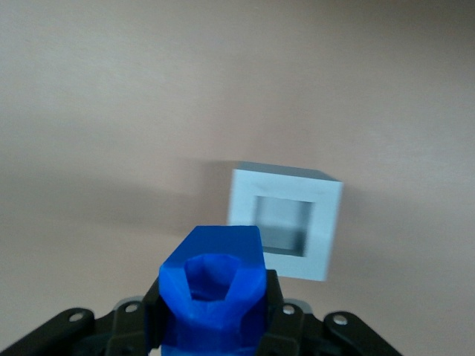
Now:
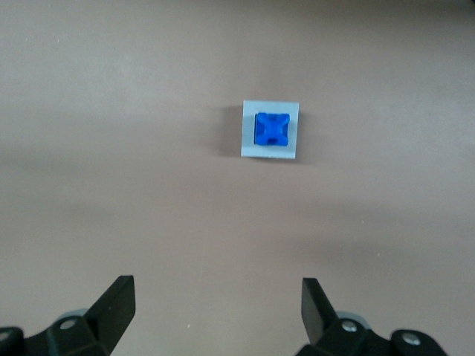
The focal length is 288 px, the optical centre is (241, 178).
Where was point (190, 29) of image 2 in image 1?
[161, 21]
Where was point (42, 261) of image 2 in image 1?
out of view
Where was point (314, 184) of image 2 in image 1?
[342, 300]
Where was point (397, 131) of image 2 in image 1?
out of view
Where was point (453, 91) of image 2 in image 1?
out of view
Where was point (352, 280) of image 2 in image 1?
out of view
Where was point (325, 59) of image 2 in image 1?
[389, 99]
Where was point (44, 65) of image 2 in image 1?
out of view
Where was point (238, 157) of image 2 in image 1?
hidden
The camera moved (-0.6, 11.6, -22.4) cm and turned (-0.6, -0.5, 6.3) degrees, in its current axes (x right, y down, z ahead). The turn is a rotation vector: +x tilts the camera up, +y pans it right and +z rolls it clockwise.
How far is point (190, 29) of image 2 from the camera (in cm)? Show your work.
Same point in image 1: (161, 21)
Lens distortion: small
Without the rotation = (161, 21) rotated by (0.6, 0.5, -6.3) degrees = (146, 27)
Disparity in x = 146 - 190 = -44 px
Pixels from centre = 146 - 241 = -95 px
Depth = (focal length × move right - pixels from centre × move ahead) / disparity = (288 × (-0.6) - (-95) × (-22.4)) / (-44) = (-172.8 - 2128) / (-44) = -2300.8 / (-44) = 52.3 cm
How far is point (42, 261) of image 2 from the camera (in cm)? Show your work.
Same point in image 1: out of view, so can't triangulate
Depth by eye ≈ 59.3 cm
